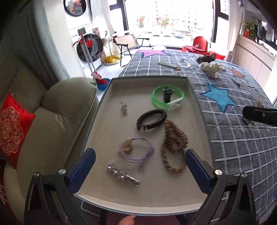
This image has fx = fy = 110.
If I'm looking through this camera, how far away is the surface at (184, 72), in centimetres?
The surface at (184, 72) sits about 33.3 centimetres away.
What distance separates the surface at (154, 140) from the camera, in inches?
Around 7.4 inches.
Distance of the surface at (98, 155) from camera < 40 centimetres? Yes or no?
yes
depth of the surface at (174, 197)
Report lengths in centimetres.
Its depth is about 12.4 centimetres.
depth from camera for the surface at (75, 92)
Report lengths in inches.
Looks like 16.6 inches.
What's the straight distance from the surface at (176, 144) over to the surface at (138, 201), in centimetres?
It comes to 11.5 centimetres.
